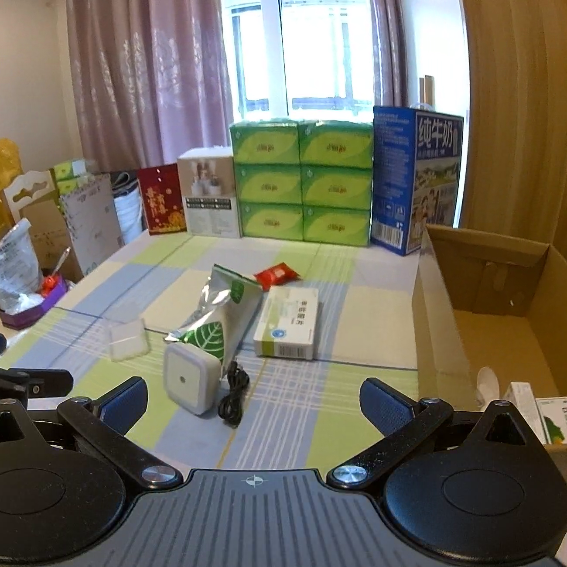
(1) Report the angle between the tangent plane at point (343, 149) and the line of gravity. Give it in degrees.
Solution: 3 deg
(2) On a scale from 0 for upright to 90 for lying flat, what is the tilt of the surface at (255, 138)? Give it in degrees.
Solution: 3 deg
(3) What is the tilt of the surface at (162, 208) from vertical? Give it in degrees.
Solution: 1 deg
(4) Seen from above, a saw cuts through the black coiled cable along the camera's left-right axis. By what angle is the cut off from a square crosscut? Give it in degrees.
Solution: 3 deg
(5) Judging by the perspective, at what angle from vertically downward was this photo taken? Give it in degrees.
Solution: 58 deg
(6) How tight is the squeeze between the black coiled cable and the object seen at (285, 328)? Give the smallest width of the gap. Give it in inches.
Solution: 1.1 inches
